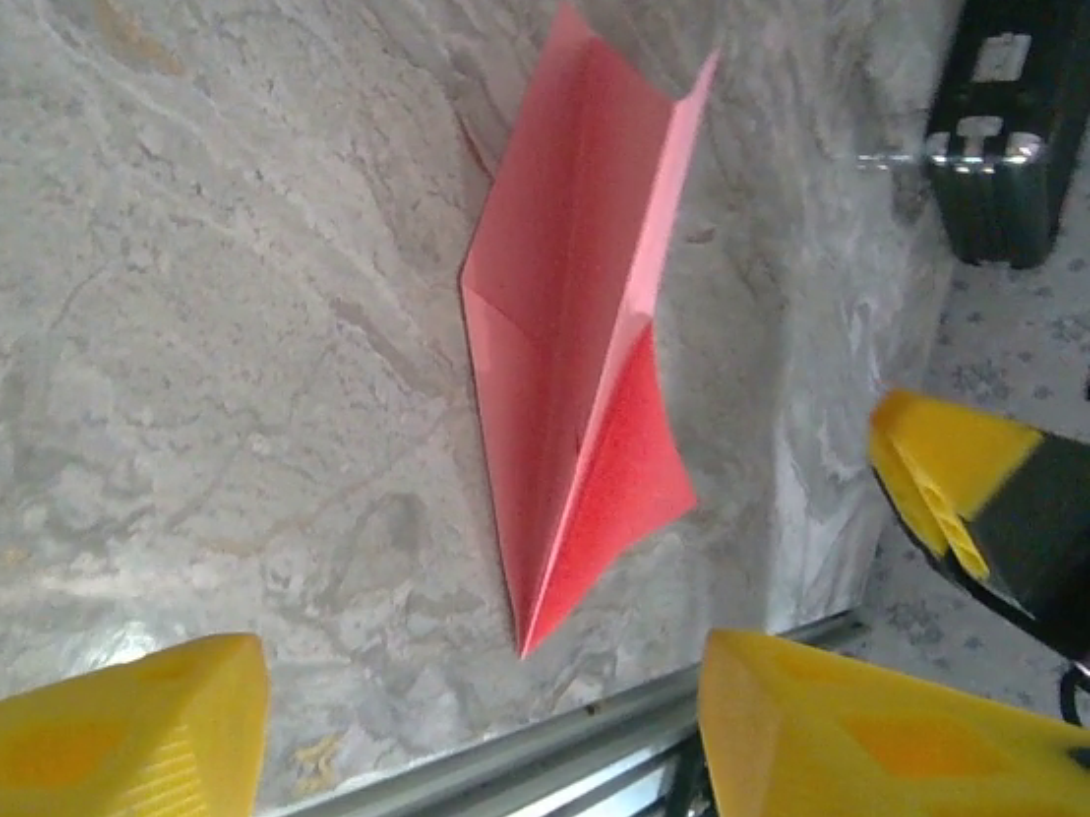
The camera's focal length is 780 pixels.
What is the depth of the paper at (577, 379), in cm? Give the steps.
Physical span ≈ 18.4 cm
Endpoints: (566, 615), (594, 37)
Span in the image = √((594 - 566)² + (615 - 37)²) = 579 px
Depth = focal length · physical span / span in the image = 780 · 18.4 / 579 = 24.8 cm
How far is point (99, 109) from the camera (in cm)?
13.3
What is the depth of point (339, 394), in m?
0.19
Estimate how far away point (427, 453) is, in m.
0.21
